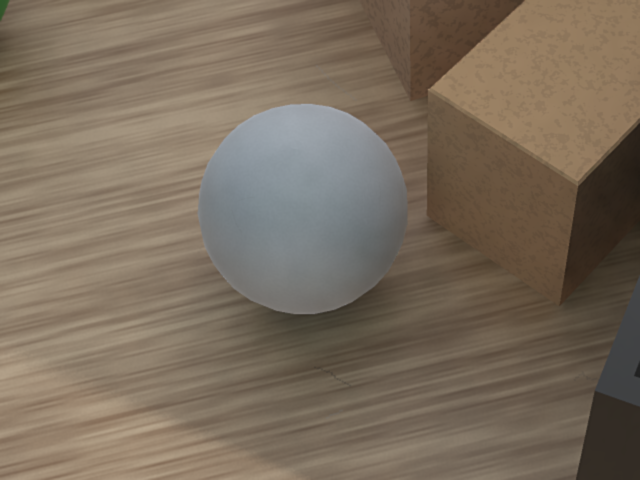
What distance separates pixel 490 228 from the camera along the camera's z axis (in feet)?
1.57

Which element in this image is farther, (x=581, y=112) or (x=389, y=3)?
(x=389, y=3)

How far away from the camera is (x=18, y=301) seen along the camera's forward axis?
1.619ft

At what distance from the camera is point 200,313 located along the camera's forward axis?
0.49m

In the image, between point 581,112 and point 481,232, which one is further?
point 481,232

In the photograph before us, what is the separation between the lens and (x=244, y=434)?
46.1 centimetres

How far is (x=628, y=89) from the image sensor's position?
443 millimetres

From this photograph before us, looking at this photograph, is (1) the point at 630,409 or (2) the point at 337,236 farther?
(2) the point at 337,236

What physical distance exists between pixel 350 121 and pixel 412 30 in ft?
0.20

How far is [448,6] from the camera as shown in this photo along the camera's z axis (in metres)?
0.50

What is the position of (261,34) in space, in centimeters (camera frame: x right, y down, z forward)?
(-2.2, -7.8, 55.5)

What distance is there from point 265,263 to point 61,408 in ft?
0.28

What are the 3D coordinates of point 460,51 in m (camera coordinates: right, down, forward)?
(0.050, -0.067, 0.519)

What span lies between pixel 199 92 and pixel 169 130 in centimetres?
2.0

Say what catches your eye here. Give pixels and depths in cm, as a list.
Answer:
- ball [303,208]: 43.4 cm

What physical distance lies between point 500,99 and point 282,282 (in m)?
0.09

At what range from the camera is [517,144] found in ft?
1.42

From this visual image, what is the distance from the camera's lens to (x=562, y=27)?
0.46 metres
